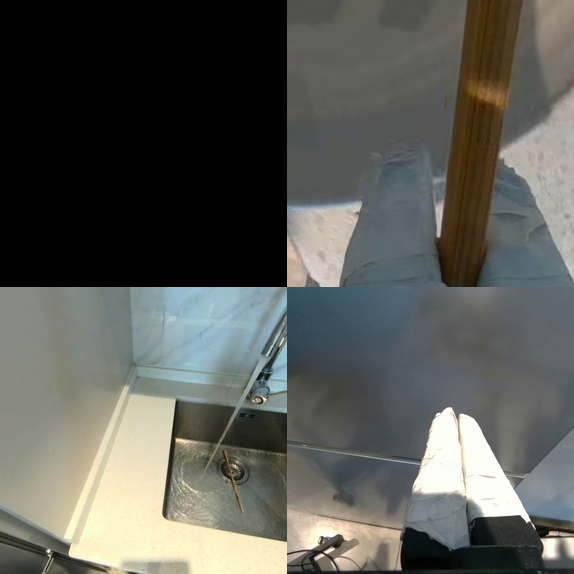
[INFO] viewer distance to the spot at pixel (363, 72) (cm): 17.2
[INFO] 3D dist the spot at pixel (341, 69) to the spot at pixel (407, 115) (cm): 2.3
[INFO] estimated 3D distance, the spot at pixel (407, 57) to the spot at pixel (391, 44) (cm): 0.6
